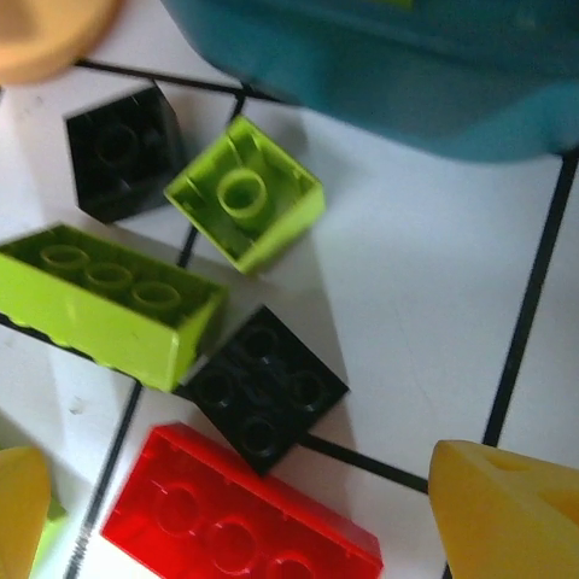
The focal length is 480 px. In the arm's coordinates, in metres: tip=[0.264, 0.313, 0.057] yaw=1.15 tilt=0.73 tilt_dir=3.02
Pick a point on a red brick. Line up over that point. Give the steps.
Red brick: at (239, 513)
Spot straight below the gripper: (262, 456)
Gap right in the picture ~ -0.007 m
Gap up in the picture ~ -0.014 m
Picture right, in the arm's axes = (cos(yaw), sin(yaw)) = (cos(1.15), sin(1.15)) = (0.408, 0.913)
Picture up, in the arm's axes = (-sin(yaw), cos(yaw)) = (-0.913, 0.408)
Move = gap right * picture right + gap up * picture up = -0.007 * (0.408, 0.913) + (-0.014) * (-0.913, 0.408) = (0.010, -0.012) m
Goal = tip + move = (0.264, 0.313) + (0.010, -0.012) = (0.274, 0.301) m
Length of the move = sqrt(0.010**2 + (-0.012)**2) = 0.016 m
Lined up already (within 0.02 m)? 0.016 < 0.02, so yes
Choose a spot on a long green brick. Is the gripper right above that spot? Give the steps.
Long green brick: at (105, 303)
Spot straight below the gripper: (262, 456)
Gap right in the picture ~ -0.036 m
Gap up in the picture ~ 0.039 m
Picture right, in the arm's axes = (cos(yaw), sin(yaw)) = (cos(1.15), sin(1.15)) = (0.408, 0.913)
Picture up, in the arm's axes = (-sin(yaw), cos(yaw)) = (-0.913, 0.408)
Move = gap right * picture right + gap up * picture up = -0.036 * (0.408, 0.913) + 0.039 * (-0.913, 0.408) = (-0.050, -0.017) m
Goal = tip + move = (0.264, 0.313) + (-0.050, -0.017) = (0.214, 0.296) m
Length of the move = sqrt((-0.050)**2 + (-0.017)**2) = 0.053 m
Lined up (within 0.02 m)? 0.053 >= 0.02, so no
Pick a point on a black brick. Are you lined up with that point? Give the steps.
Black brick: at (263, 386)
Spot straight below the gripper: (262, 456)
Gap right in the picture ~ 0.001 m
Gap up in the picture ~ 0.017 m
Picture right, in the arm's axes = (cos(yaw), sin(yaw)) = (cos(1.15), sin(1.15)) = (0.408, 0.913)
Picture up, in the arm's axes = (-sin(yaw), cos(yaw)) = (-0.913, 0.408)
Move = gap right * picture right + gap up * picture up = 0.001 * (0.408, 0.913) + 0.017 * (-0.913, 0.408) = (-0.015, 0.008) m
Goal = tip + move = (0.264, 0.313) + (-0.015, 0.008) = (0.249, 0.321) m
Length of the move = sqrt((-0.015)**2 + 0.008**2) = 0.017 m
Lined up (within 0.02 m)? 0.017 < 0.02, so yes
